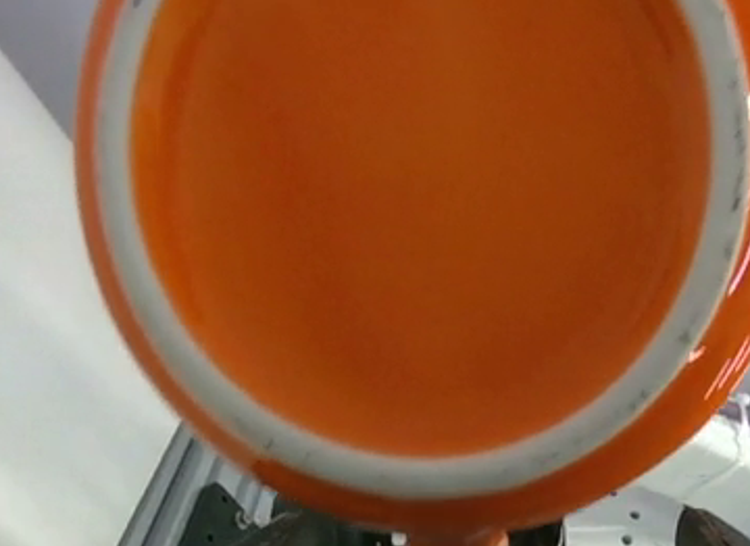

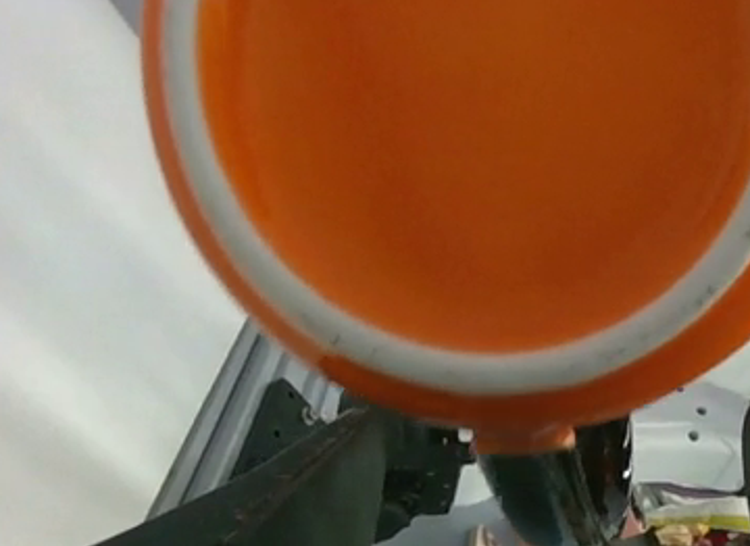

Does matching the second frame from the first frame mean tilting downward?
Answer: yes
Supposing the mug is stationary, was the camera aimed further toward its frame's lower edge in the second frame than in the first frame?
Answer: yes
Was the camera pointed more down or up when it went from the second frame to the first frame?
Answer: up
